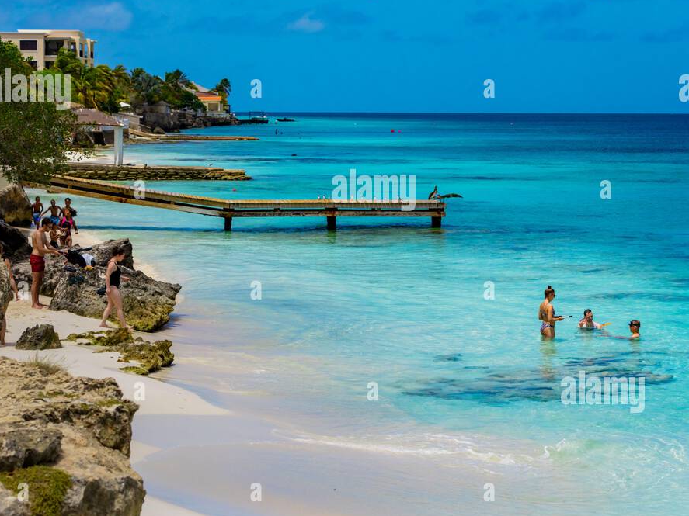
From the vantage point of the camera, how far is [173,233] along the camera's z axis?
3676 cm

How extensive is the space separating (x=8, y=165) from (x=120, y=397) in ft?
47.6

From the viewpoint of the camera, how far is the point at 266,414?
535 inches

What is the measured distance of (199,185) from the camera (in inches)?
2199

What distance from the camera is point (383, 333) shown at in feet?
64.0

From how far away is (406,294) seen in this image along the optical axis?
2413 centimetres

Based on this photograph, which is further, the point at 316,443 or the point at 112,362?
the point at 112,362

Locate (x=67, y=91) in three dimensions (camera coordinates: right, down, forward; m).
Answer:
(-12.77, -7.68, 45.64)

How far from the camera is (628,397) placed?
588 inches

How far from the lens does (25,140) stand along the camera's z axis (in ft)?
71.9

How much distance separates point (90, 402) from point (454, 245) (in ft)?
84.9

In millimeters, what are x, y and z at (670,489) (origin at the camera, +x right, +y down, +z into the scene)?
(3754, 2663, 11313)

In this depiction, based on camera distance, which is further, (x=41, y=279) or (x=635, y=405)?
(x=41, y=279)

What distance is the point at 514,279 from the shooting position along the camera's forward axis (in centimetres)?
2653

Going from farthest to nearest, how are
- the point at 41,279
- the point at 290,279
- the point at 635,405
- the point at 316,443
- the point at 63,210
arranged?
the point at 63,210
the point at 290,279
the point at 41,279
the point at 635,405
the point at 316,443

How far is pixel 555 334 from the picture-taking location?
1918cm

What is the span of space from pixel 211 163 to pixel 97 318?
62250 mm

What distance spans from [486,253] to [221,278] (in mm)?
9773

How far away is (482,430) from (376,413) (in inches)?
60.8

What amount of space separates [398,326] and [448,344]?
1889mm

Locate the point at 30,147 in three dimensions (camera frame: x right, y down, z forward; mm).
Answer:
(-6959, -2451, 21992)

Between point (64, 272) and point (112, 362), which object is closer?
point (112, 362)

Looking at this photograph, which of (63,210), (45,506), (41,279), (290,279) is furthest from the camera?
(63,210)
